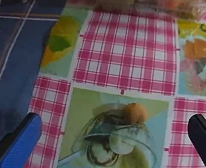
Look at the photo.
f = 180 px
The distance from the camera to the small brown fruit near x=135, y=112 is 6.8 inches.
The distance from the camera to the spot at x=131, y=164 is 6.9 inches.
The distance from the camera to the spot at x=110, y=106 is 7.8 inches.
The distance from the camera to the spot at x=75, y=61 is 8.5 inches.
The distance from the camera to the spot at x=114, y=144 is 7.2 inches.
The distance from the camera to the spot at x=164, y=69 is 8.0 inches.
